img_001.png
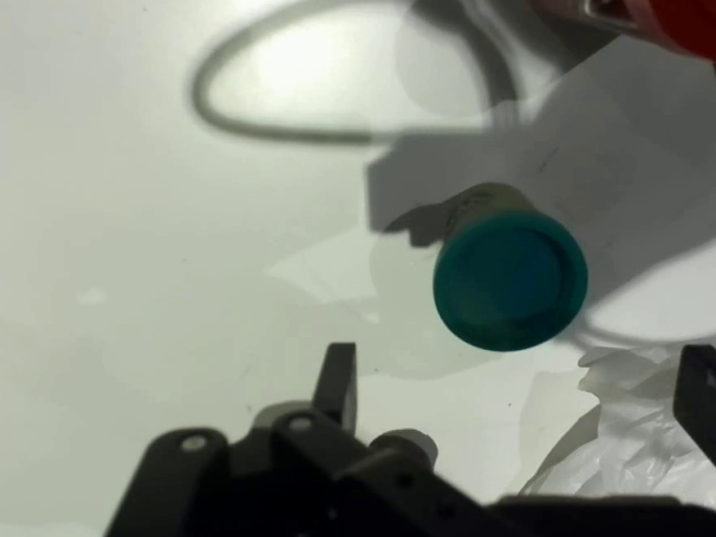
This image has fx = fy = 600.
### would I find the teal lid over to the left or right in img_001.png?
right

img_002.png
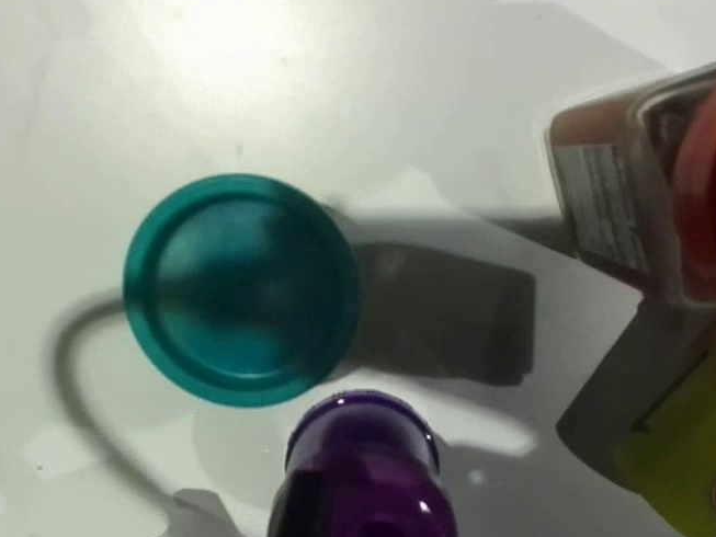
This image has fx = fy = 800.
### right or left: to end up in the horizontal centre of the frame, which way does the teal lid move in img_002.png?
right

